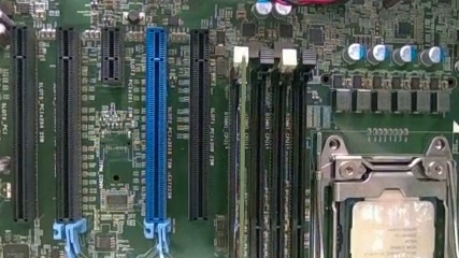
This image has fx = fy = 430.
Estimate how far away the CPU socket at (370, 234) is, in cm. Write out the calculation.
True size ≈ 7.6 cm
Endpoints: (313, 234), (458, 235)
Apparent size = sqrt((458 - 313)^2 + (235 - 234)^2) = 145 px
Depth = focal length * true size / apparent size = 430 * 7.6 / 145 = 22.5 cm
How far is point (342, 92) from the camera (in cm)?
20.9
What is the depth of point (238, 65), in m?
0.192
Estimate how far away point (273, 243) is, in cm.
20.9
